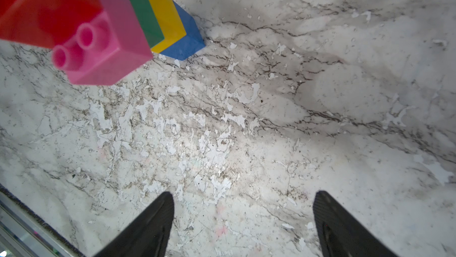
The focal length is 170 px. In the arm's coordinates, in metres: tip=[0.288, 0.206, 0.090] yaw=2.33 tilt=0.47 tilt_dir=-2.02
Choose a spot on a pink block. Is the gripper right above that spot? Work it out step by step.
Pink block: pixel (108, 21)
Spot straight below the gripper: (254, 156)
Gap right in the picture ≈ -0.047 m
Gap up in the picture ≈ 0.082 m
Picture right, in the arm's axes = (cos(yaw), sin(yaw)) = (cos(2.33), sin(2.33)) = (-0.688, 0.725)
Picture up, in the arm's axes = (-sin(yaw), cos(yaw)) = (-0.725, -0.688)
Move = gap right × picture right + gap up × picture up = -0.047 × (-0.688, 0.725) + 0.082 × (-0.725, -0.688) = (-0.027, -0.090) m
Goal = tip + move = (0.288, 0.206) + (-0.027, -0.090) = (0.261, 0.116) m
Distance to move = √((-0.027)² + (-0.090)²) = 0.094 m
Lined up (within 0.02 m)? 0.094 ≥ 0.02, so no
